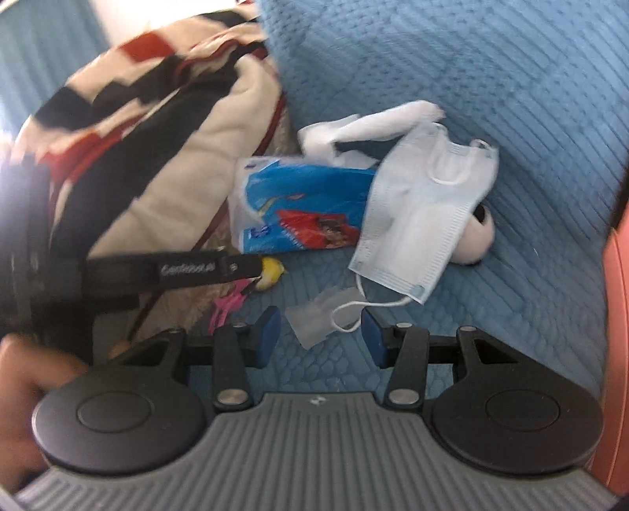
**Could you check if the spot at 166,65 is closer to the camera than 8 inches? Reply YES or NO.**
NO

**Quick one: depth of the spot at 156,345? Don't use digits.**
three inches

**Find the depth of the spot at 560,166. Don't use digits.**
seven inches

**What depth does the camera see the spot at 471,135 at? Don't use digits.**
nine inches

**how far away is the spot at 256,118 from the camera in this shot
Don't use digits.**
eleven inches

**Determine whether the spot at 412,359 or the spot at 199,54 is closer to the camera.**
the spot at 412,359

**Judging from the image, how far is the spot at 560,166 from the spot at 412,359? Don't use digits.**
nine inches

